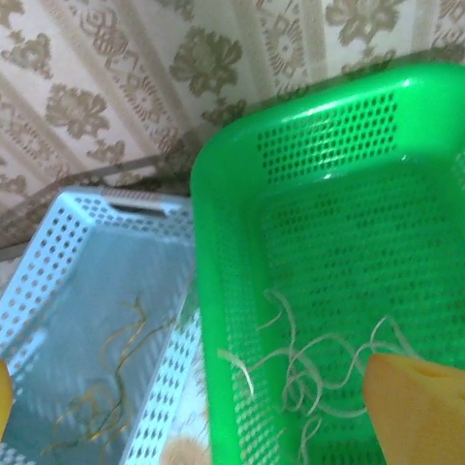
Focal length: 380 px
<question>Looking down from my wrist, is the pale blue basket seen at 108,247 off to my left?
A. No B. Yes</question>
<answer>B. Yes</answer>
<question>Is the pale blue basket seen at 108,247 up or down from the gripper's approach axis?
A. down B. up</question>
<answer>A. down</answer>
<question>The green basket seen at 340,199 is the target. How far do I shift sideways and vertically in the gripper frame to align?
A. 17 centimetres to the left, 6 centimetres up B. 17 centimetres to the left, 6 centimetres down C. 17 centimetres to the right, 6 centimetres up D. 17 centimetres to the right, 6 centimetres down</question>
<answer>D. 17 centimetres to the right, 6 centimetres down</answer>
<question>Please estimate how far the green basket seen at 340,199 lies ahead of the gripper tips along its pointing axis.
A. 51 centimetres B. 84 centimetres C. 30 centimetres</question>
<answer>C. 30 centimetres</answer>
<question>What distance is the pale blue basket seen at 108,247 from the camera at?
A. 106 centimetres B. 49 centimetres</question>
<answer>B. 49 centimetres</answer>
